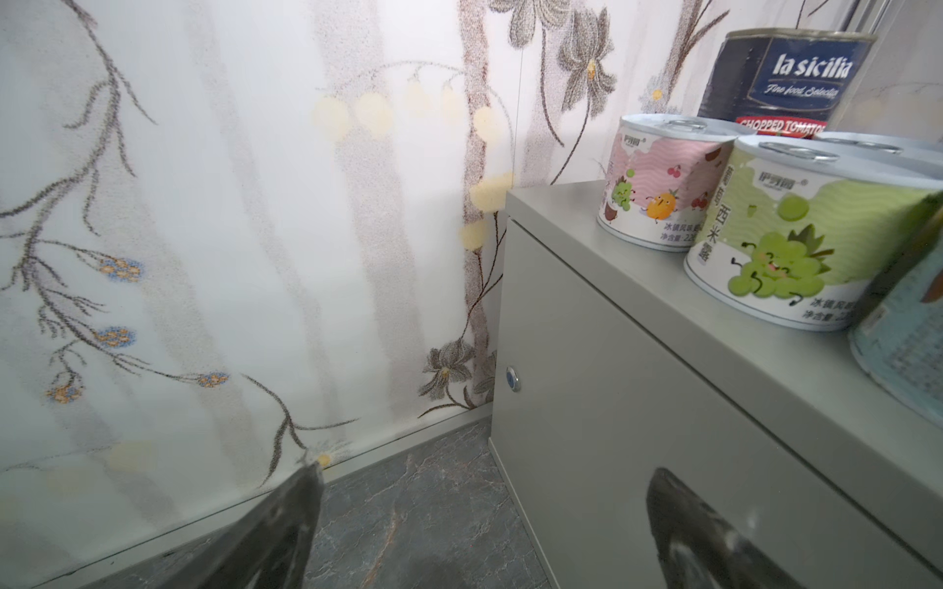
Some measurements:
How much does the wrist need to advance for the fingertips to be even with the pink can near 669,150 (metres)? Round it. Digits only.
0.13

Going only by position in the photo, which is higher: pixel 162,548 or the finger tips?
the finger tips

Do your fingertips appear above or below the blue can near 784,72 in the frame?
below

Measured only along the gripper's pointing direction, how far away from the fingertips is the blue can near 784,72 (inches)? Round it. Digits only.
6

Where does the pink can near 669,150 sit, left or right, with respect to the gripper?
right

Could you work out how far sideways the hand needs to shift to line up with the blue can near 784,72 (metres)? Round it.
0.17 right

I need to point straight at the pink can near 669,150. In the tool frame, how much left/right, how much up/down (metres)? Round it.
0.10 right, then 0.07 up

